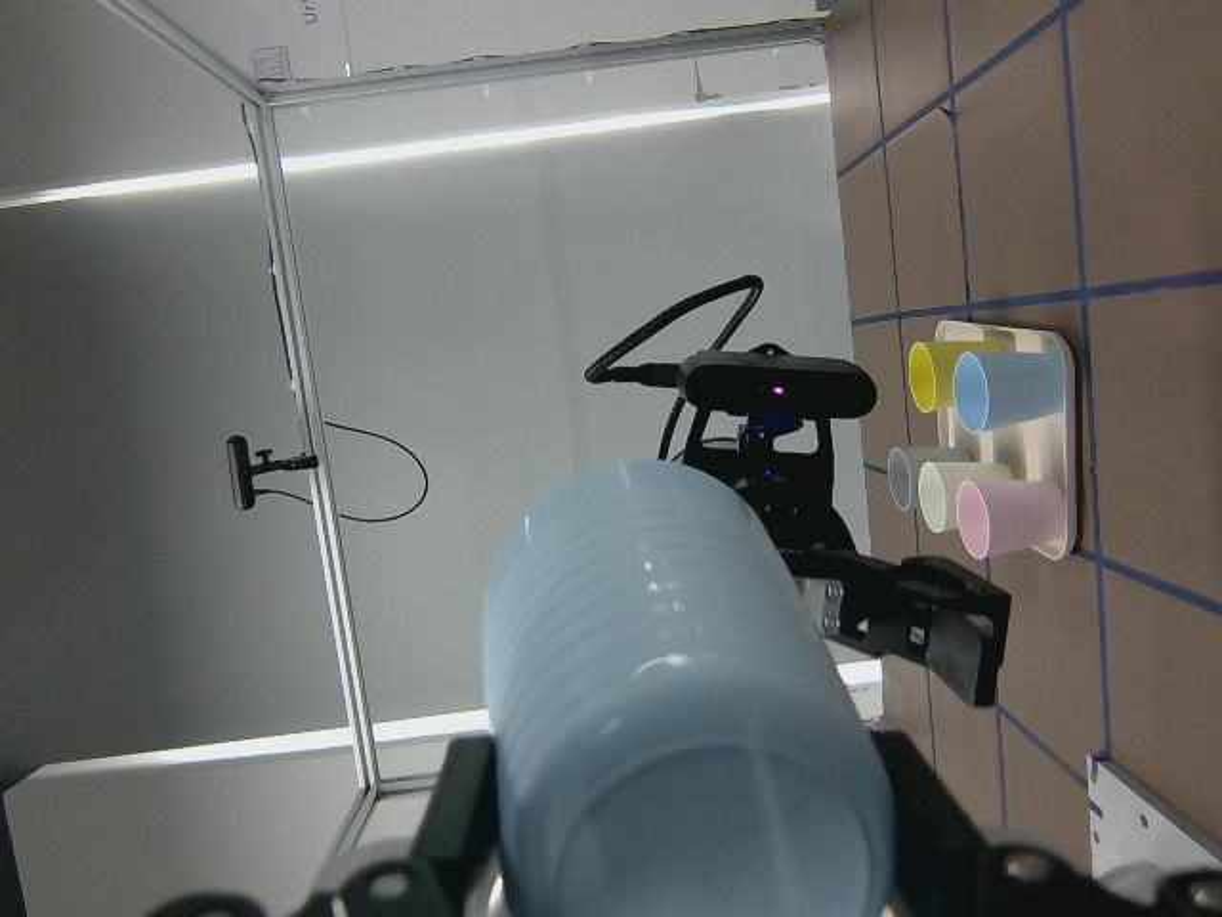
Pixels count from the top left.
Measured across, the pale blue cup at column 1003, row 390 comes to 6.6cm.
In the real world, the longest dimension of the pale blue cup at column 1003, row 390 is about 9.8cm.
